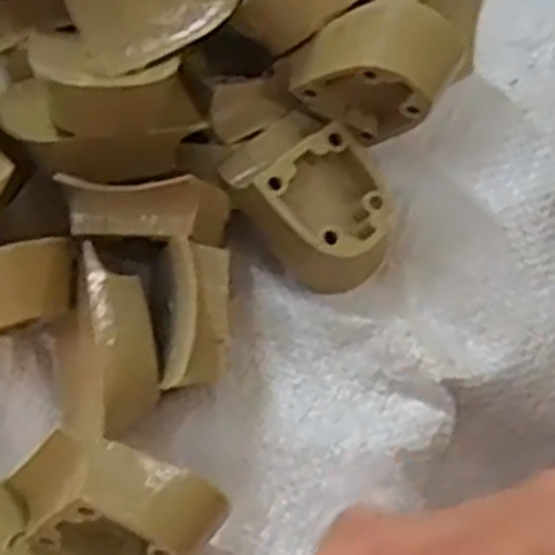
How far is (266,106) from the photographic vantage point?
1.013 ft

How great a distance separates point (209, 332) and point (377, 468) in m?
0.064

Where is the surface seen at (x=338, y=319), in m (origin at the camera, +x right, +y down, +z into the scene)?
(0.019, 0.013, 0.295)

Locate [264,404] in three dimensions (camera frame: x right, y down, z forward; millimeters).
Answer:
(-4, 39, 287)

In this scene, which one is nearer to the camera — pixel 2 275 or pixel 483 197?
pixel 2 275

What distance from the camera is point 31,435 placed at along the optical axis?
11.49 inches

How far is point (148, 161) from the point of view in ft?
0.922

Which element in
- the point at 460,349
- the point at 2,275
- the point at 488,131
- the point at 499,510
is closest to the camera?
the point at 499,510

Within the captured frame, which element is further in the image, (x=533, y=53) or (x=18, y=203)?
(x=533, y=53)

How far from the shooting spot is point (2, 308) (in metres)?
0.263

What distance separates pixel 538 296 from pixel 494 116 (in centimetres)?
6.7

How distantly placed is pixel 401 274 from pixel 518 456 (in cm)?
7.0

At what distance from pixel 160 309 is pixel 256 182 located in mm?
49

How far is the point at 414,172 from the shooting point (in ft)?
1.049

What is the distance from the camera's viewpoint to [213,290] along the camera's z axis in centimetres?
26.6

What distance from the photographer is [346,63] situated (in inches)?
10.90

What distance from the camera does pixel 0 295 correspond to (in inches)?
10.37

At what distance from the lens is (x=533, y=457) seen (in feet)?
0.999

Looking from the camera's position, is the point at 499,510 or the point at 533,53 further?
the point at 533,53

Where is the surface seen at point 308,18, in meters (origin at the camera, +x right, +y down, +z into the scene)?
(0.009, -0.080, 0.286)

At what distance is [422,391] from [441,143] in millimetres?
90

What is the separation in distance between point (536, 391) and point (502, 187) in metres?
0.070

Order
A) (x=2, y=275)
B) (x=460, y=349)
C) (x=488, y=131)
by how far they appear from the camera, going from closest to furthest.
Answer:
(x=2, y=275)
(x=460, y=349)
(x=488, y=131)
